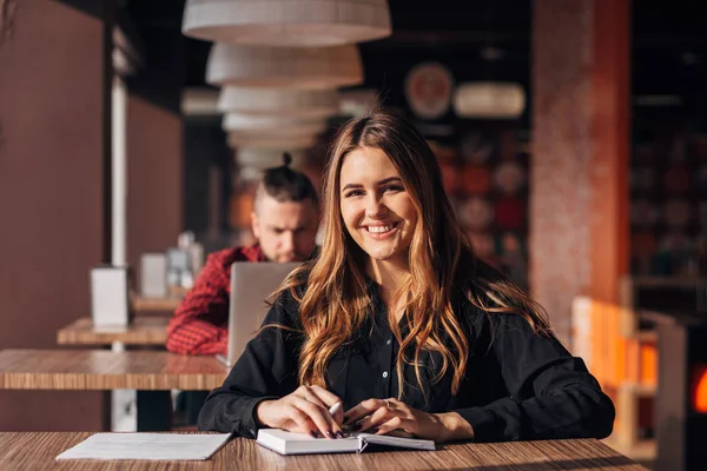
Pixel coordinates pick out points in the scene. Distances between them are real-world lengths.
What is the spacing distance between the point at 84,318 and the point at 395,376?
316 centimetres

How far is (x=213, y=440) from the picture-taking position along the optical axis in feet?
7.79

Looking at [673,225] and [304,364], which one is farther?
[673,225]

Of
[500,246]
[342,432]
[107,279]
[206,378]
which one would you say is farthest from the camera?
[500,246]

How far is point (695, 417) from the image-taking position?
18.9 feet

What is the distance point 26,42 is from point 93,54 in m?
0.33

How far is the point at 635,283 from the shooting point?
8.12 m

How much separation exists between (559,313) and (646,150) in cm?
852

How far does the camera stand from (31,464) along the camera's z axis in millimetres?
2145

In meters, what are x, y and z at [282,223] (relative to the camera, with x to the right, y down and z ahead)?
(-0.26, -0.05, 4.27)

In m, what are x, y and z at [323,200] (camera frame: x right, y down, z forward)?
(-0.07, -0.08, 2.79)

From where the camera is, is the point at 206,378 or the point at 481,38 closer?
the point at 206,378

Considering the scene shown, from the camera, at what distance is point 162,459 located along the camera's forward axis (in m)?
2.18

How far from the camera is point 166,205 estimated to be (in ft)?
36.3

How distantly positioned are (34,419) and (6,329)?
43cm

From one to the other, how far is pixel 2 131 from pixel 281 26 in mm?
1946

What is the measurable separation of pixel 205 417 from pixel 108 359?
4.94ft

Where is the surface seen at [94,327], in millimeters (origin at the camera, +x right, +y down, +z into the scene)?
(-1114, 399, 5027)

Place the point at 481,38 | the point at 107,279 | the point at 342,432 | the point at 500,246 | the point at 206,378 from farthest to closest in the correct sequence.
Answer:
the point at 500,246 > the point at 481,38 > the point at 107,279 > the point at 206,378 > the point at 342,432

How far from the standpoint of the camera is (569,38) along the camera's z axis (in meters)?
8.89

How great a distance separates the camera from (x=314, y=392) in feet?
7.64

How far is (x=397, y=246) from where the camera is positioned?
8.71 feet

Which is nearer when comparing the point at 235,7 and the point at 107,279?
the point at 235,7
